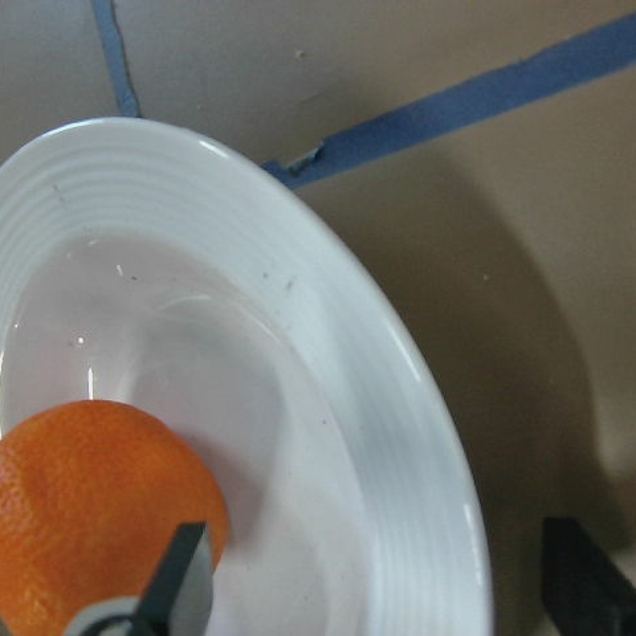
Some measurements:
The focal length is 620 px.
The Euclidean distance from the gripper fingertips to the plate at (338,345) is 0.057 m.
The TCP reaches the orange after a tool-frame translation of 0.077 m to the left, 0.003 m up and 0.007 m forward.
